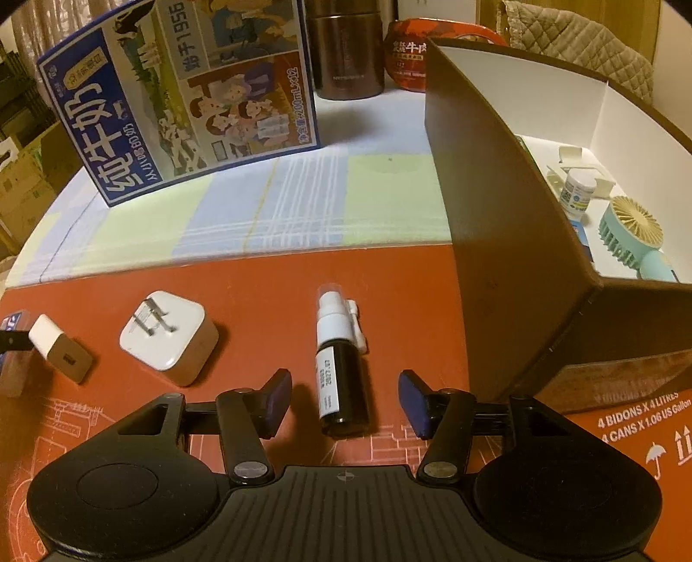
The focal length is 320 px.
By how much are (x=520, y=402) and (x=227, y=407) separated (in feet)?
0.28

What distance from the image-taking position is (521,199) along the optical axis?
0.10 metres

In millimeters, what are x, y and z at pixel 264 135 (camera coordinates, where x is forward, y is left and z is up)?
(301, 84, 171)

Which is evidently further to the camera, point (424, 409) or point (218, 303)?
point (218, 303)

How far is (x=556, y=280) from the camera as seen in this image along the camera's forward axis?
7.5cm

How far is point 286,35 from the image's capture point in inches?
8.54

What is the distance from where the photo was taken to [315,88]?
432 mm

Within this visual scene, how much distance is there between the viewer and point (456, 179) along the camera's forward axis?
0.20 m

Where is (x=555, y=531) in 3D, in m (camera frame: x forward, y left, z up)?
(0.034, -0.035, -0.039)

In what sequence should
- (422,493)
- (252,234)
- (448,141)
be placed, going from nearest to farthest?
(422,493)
(448,141)
(252,234)

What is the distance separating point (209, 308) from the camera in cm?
21.4

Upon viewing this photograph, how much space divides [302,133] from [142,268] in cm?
20.9

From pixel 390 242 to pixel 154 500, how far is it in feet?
0.72

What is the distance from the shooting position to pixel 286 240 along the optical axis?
9.65 inches

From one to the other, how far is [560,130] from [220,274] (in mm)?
426

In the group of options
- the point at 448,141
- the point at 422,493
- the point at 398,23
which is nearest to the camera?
the point at 422,493

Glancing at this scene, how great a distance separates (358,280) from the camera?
0.22 meters

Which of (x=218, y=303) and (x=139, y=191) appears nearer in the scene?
(x=218, y=303)

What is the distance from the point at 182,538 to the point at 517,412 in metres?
0.08

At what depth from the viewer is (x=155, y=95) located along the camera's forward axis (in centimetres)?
23.1

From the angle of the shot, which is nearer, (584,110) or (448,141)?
(448,141)

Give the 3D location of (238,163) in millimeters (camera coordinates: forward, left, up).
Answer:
(320, 117, 149)

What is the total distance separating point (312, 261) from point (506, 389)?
0.17 metres
